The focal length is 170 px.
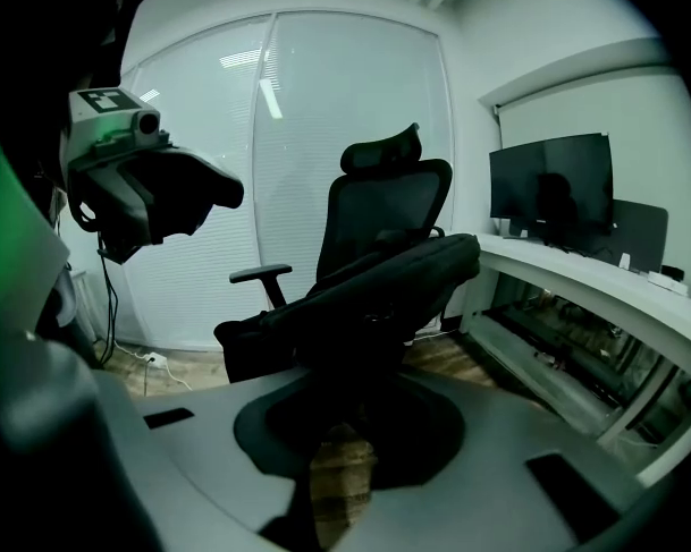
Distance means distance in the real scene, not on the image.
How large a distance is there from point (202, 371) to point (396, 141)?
5.322ft

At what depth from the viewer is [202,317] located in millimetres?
946

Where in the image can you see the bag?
(371, 291)

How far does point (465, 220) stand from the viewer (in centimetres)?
100.6

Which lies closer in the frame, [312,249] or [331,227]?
[331,227]

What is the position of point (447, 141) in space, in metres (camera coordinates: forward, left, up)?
(0.846, -0.665, 0.887)

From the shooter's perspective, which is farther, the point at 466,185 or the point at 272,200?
the point at 466,185

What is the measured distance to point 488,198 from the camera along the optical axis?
3.187 feet

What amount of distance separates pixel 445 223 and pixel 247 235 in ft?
3.945

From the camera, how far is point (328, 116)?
28.50 inches

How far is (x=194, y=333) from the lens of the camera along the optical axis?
3.177 ft

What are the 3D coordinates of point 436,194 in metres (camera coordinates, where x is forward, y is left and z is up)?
(0.439, -0.265, 0.240)

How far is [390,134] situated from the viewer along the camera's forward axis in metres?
0.800

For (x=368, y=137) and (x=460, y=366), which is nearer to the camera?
(x=368, y=137)

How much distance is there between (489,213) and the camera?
3.295 ft

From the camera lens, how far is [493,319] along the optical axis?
1.225m

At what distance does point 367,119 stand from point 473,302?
1.451 metres

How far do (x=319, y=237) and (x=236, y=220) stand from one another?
18.36 inches
